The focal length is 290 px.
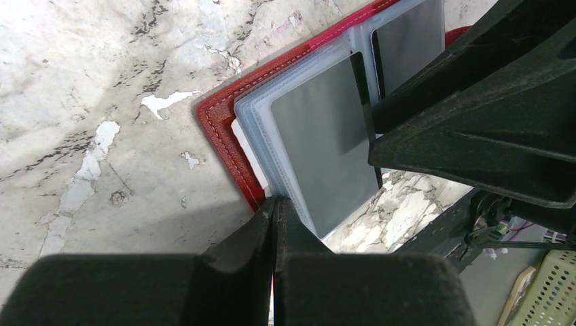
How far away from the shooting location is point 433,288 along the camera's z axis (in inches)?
1.23

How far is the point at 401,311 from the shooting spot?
0.030m

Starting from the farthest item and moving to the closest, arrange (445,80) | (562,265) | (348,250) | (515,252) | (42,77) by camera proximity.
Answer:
(562,265), (515,252), (348,250), (445,80), (42,77)

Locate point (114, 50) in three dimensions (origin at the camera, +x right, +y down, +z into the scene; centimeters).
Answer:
(-5.7, -3.8, 9.5)

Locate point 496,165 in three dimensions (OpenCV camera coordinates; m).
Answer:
(0.090, -0.001, 0.128)

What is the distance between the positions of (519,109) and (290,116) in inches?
3.42

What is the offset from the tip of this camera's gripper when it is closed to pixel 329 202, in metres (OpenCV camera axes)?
(0.028, 0.000, 0.009)

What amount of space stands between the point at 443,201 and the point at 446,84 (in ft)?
0.567

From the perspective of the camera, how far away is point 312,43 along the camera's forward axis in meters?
0.132

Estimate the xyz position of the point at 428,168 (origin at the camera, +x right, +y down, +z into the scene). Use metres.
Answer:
(0.064, 0.001, 0.136)

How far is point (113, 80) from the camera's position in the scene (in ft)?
0.319

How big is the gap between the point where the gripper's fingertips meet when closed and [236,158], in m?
0.034

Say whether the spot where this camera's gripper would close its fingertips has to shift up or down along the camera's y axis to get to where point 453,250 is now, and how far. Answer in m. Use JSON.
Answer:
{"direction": "down", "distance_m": 0.075}

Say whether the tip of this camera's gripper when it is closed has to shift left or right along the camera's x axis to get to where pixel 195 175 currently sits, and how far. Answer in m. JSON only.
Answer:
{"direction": "left", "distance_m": 0.033}

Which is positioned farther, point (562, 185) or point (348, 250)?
point (348, 250)

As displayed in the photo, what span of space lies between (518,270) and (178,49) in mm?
720

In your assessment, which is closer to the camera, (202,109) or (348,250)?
(202,109)

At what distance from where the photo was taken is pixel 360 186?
0.551 feet

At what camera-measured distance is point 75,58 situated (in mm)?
90

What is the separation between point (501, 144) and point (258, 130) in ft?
0.320

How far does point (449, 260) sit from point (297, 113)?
0.977 feet

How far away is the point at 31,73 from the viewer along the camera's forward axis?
0.085m

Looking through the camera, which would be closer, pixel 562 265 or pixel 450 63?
pixel 450 63

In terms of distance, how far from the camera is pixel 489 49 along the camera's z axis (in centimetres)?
12.2

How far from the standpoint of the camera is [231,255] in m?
0.076

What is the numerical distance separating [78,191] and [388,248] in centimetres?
21.8

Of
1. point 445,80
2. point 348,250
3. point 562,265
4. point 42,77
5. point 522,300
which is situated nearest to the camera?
point 42,77
